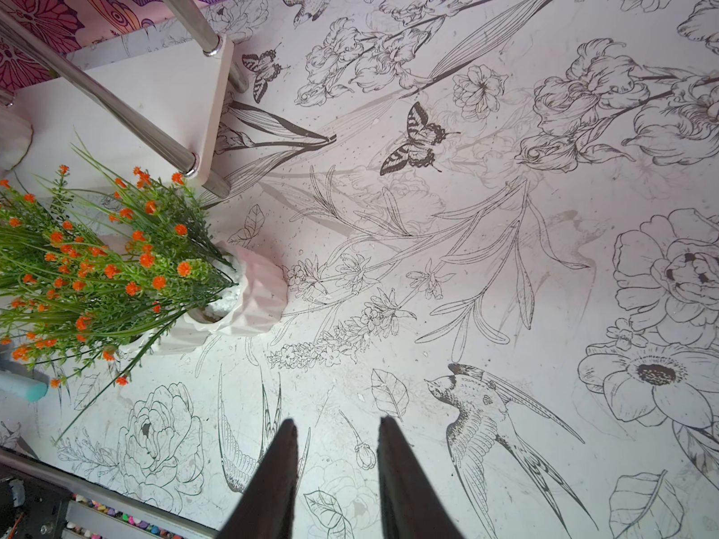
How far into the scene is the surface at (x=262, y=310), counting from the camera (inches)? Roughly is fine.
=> 12 inches.
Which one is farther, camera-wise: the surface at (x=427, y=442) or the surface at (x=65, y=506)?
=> The surface at (x=65, y=506).
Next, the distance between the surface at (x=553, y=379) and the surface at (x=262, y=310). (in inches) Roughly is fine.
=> 11 inches.
